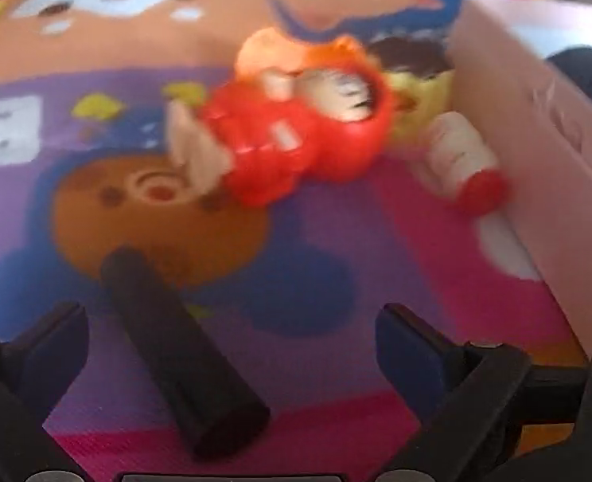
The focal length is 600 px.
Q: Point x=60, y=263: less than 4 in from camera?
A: No
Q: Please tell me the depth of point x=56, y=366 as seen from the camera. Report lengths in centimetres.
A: 11.4 cm
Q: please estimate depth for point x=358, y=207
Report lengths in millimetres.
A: 240 mm
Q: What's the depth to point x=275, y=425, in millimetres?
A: 164 mm
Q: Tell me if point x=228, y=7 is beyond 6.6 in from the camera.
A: Yes
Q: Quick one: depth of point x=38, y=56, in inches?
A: 11.5 in
